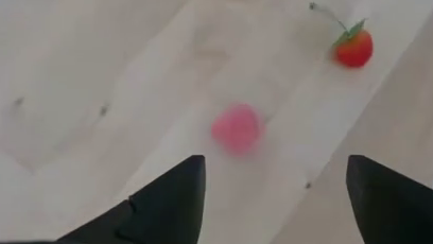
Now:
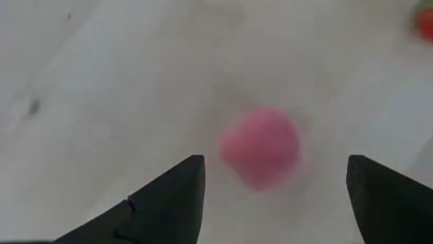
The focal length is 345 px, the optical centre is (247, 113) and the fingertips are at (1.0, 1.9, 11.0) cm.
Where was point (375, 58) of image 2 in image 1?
[308, 78]
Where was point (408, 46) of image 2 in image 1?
[329, 70]
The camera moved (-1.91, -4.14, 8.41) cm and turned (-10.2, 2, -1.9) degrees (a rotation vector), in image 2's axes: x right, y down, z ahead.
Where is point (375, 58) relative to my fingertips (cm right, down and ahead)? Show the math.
In image 1: (308, 78)
Lens distortion: small
With the camera's turn undone = (308, 78) rotated by (10.2, -2, 1.9) degrees = (300, 16)
Parallax in x = 300 − 375 = -75 px
Pixels from centre = 300 − 247 = 53 px
Depth = (focal length × move right − pixels from centre × move ahead) / parallax = (345 × (-1.91) − 53 × 8.41) / (-75) = (-658.95 − 445.73) / (-75) = -1104.68 / (-75) = 14.7 cm
Right of the camera = (x − centre x) × depth / focal length = (375 − 247) × 14.7 / 345 = 5.5 cm
Down from the camera = (y − centre y) × depth / focal length = (58 − 113) × 14.7 / 345 = -2.3 cm
From the fingertips = (right, down, depth) − fingertips = (5.5, -2.3, 14.7) − (1.0, 1.9, 11.0) = (4.5, -4.2, 3.7) cm
If I closed now, would that point be between the fingertips? no
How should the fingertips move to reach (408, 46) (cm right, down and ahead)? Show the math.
In image 1: (329, 70)
Lens distortion: small
With the camera's turn undone = (329, 70) rotated by (10.2, -2, 1.9) degrees = (322, 9)
Parallax in x = 322 − 408 = -86 px
Pixels from centre = 322 − 247 = 75 px
Depth = (focal length × move right − pixels from centre × move ahead) / parallax = (345 × (-1.91) − 75 × 8.41) / (-86) = (-658.95 − 630.75) / (-86) = -1289.7 / (-86) = 15.0 cm
Right of the camera = (x − centre x) × depth / focal length = (408 − 247) × 15.0 / 345 = 7.0 cm
Down from the camera = (y − centre y) × depth / focal length = (46 − 113) × 15.0 / 345 = -2.9 cm
From the fingertips = (right, down, depth) − fingertips = (7.0, -2.9, 15.0) − (1.0, 1.9, 11.0) = (6.0, -4.8, 4.0) cm
If I closed now, would that point be between the fingertips? no
